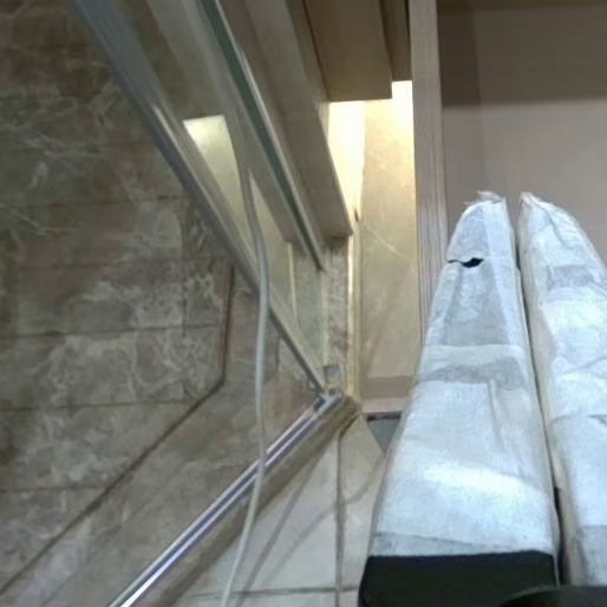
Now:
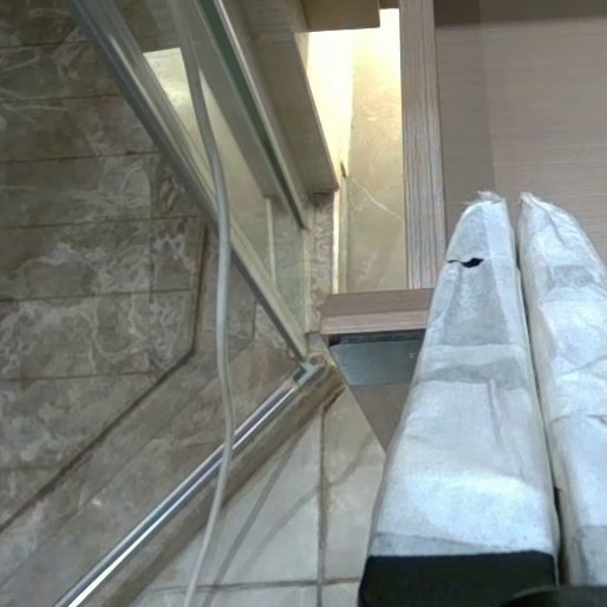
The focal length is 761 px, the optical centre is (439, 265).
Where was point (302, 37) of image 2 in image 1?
[323, 107]
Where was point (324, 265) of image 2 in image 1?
[340, 303]
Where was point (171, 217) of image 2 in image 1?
[201, 258]
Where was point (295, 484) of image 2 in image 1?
[315, 502]
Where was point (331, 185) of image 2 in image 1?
[345, 231]
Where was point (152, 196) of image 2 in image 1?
[183, 238]
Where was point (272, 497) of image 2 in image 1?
[293, 513]
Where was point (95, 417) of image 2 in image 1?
[135, 441]
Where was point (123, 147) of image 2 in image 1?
[156, 191]
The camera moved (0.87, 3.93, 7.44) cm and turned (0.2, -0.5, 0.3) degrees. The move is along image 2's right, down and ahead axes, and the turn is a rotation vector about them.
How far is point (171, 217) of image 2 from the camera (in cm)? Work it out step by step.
Match in image 1: (201, 258)
Lens distortion: small
Without the rotation = (201, 258) rotated by (-0.2, 0.5, -0.3) degrees = (208, 262)
Shift in y = 262 − 217 = 45 px
Pixels from centre = 262 − 265 = -3 px
Depth = (focal length × move down − pixels from centre × move ahead) / shift = (761 × 3.93 − (-3) × 7.44) / 45 = (2990.73 − (-22.32)) / 45 = 3013.05 / 45 = 67.0 cm
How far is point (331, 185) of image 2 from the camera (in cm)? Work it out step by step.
Match in image 1: (345, 231)
Lens distortion: small
Without the rotation = (345, 231) rotated by (-0.2, 0.5, -0.3) degrees = (352, 234)
Shift in y = 234 − 185 = 49 px
Pixels from centre = 234 − 265 = -31 px
Depth = (focal length × move down − pixels from centre × move ahead) / shift = (761 × 3.93 − (-31) × 7.44) / 49 = (2990.73 − (-230.64)) / 49 = 3221.37 / 49 = 65.7 cm
